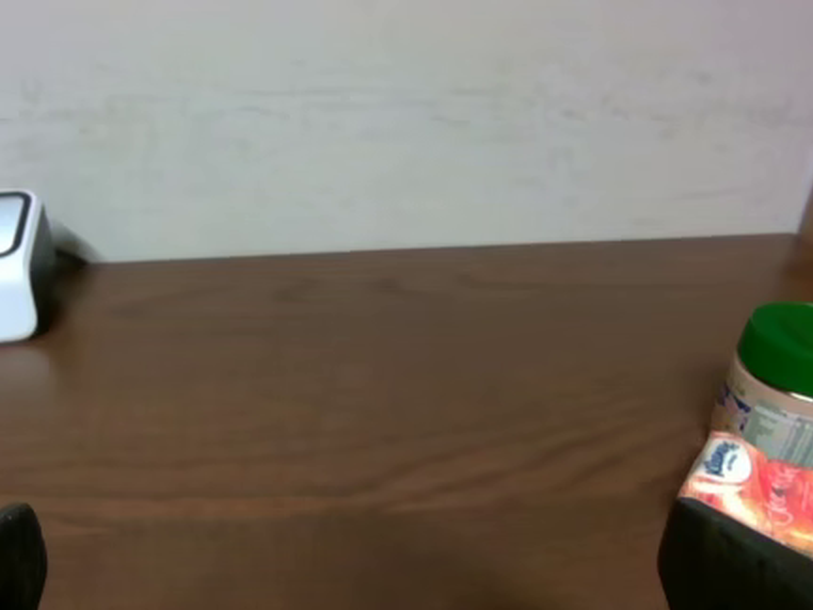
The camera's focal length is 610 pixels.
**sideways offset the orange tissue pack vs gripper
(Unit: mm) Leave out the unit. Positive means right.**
218

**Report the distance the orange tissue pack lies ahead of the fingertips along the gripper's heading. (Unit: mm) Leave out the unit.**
164

